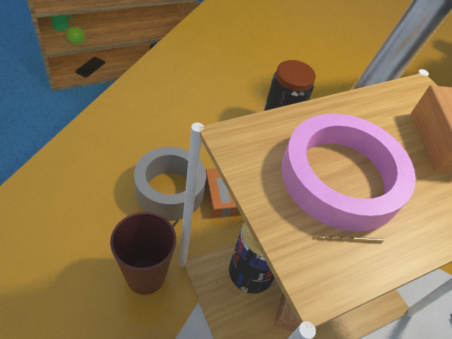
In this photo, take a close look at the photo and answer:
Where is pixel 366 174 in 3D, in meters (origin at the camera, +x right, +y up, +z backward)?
(0.123, -0.005, -0.356)

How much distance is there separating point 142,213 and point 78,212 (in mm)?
163

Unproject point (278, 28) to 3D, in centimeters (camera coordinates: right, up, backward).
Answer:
(12.8, 34.3, -99.2)

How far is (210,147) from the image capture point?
35.2 centimetres

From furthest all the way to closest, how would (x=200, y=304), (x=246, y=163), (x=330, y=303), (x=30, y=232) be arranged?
(x=30, y=232)
(x=200, y=304)
(x=246, y=163)
(x=330, y=303)

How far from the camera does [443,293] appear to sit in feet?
1.69

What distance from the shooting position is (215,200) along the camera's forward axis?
0.63 metres

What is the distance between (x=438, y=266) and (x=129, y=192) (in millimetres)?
468

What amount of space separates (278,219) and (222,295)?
0.28m

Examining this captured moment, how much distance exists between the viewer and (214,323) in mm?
538

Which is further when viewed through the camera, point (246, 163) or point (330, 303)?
point (246, 163)

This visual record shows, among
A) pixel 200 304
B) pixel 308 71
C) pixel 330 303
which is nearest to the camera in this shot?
pixel 330 303

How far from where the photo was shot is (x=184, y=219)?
19.07 inches

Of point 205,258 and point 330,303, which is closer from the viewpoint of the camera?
point 330,303

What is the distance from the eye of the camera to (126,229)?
20.27 inches

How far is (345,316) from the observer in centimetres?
56.7

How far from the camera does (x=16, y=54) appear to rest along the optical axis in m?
2.04

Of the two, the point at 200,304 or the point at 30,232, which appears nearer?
the point at 200,304

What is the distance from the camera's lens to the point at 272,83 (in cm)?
66.7

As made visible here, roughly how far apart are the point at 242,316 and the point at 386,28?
0.85 metres

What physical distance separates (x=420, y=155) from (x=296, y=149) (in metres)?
0.13

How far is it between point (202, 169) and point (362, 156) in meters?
0.31

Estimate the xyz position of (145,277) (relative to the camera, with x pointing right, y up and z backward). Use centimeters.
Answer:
(-9.7, -13.0, -49.0)
